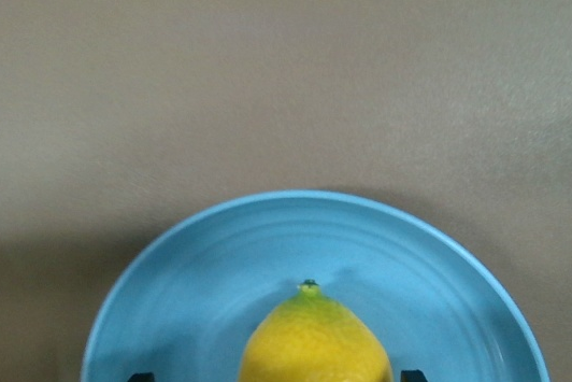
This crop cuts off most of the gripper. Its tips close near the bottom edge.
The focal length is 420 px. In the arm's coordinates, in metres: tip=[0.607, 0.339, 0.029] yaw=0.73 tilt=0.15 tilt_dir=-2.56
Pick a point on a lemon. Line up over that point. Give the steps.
Lemon: at (315, 380)
Spot straight below the gripper: (279, 377)
Gap right in the image ≈ 0.018 m
Gap up in the image ≈ 0.012 m
Image right, in the arm's axes = (cos(yaw), sin(yaw)) = (cos(0.73), sin(0.73)) = (0.745, 0.667)
Image up, in the arm's axes = (-sin(yaw), cos(yaw)) = (-0.667, 0.745)
Move = gap right × image right + gap up × image up = 0.018 × (0.745, 0.667) + 0.012 × (-0.667, 0.745) = (0.005, 0.021) m
New position = tip + move = (0.607, 0.339) + (0.005, 0.021) = (0.612, 0.360) m
Distance to move = √(0.005² + 0.021²) = 0.022 m
Lined up already (within 0.02 m)? 0.022 ≥ 0.02, so no
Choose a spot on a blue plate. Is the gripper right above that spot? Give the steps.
Blue plate: at (179, 315)
Spot straight below the gripper: (279, 377)
Gap right in the image ≈ -0.051 m
Gap up in the image ≈ 0.016 m
Image right, in the arm's axes = (cos(yaw), sin(yaw)) = (cos(0.73), sin(0.73)) = (0.745, 0.667)
Image up, in the arm's axes = (-sin(yaw), cos(yaw)) = (-0.667, 0.745)
Move = gap right × image right + gap up × image up = -0.051 × (0.745, 0.667) + 0.016 × (-0.667, 0.745) = (-0.049, -0.022) m
New position = tip + move = (0.607, 0.339) + (-0.049, -0.022) = (0.558, 0.317) m
Distance to move = √((-0.049)² + (-0.022)²) = 0.054 m
Lined up (within 0.02 m)? 0.054 ≥ 0.02, so no
